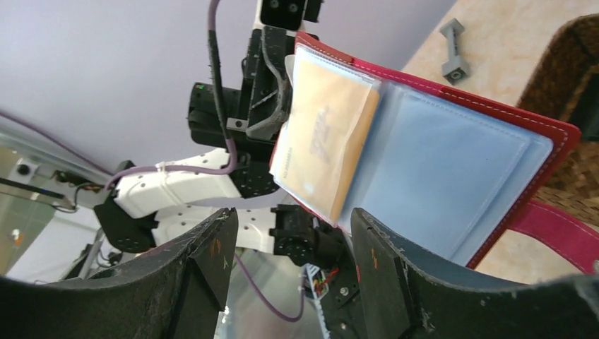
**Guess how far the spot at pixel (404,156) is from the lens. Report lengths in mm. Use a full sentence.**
The estimated depth of the spot at pixel (404,156) from the camera is 149 mm.

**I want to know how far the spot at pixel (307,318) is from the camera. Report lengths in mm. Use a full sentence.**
In camera coordinates, the spot at pixel (307,318) has a depth of 576 mm.

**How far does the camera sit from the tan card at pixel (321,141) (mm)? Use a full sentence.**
The tan card at pixel (321,141) sits 179 mm from the camera.

